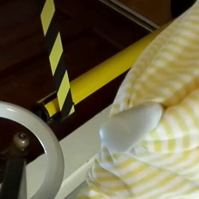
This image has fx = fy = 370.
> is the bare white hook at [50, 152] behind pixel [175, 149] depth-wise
yes
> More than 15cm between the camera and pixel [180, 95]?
yes
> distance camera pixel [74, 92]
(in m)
approximately 1.025m
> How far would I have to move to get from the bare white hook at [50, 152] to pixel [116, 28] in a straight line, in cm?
approximately 153.8cm
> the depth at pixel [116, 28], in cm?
approximately 181.4cm
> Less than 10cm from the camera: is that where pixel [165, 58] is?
no
